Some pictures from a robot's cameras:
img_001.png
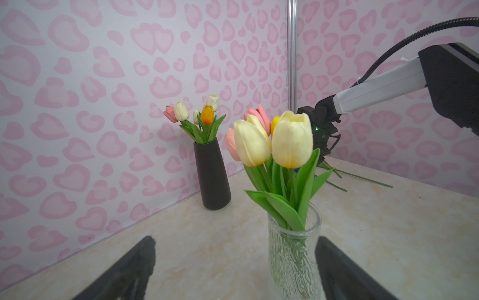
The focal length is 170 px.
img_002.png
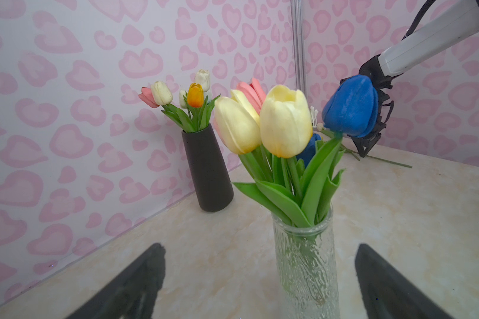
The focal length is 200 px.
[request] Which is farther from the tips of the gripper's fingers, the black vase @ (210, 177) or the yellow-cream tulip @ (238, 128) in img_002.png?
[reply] The black vase
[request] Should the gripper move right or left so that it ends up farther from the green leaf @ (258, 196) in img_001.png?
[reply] Left
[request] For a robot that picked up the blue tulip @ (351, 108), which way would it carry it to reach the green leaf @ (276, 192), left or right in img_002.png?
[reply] Left
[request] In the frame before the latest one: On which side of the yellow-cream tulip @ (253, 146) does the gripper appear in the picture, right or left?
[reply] Left
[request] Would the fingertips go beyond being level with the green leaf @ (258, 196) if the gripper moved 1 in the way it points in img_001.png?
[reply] No
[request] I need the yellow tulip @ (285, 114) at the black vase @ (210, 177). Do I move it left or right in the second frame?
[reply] Left
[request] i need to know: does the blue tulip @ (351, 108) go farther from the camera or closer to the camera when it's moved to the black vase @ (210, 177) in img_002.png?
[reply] Farther
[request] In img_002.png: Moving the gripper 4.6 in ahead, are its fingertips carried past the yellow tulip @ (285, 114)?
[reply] Yes
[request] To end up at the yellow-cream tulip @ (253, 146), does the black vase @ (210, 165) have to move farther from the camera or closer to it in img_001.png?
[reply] Closer
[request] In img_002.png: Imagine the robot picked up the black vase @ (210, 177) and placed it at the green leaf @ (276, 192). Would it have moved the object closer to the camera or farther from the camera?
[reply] Closer
